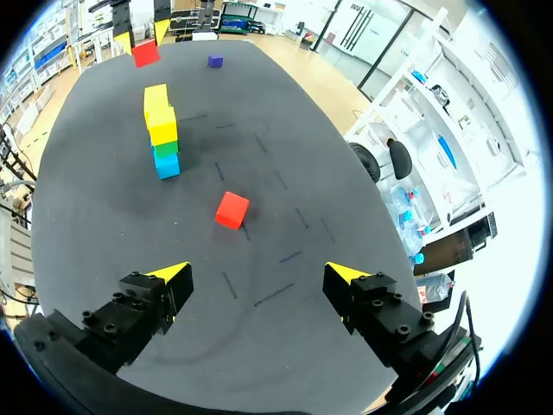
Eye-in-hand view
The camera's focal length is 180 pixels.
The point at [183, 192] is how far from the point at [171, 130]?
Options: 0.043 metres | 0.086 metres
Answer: 0.086 metres
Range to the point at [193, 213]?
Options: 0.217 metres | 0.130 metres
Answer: 0.217 metres
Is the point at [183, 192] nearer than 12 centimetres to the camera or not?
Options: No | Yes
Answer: No
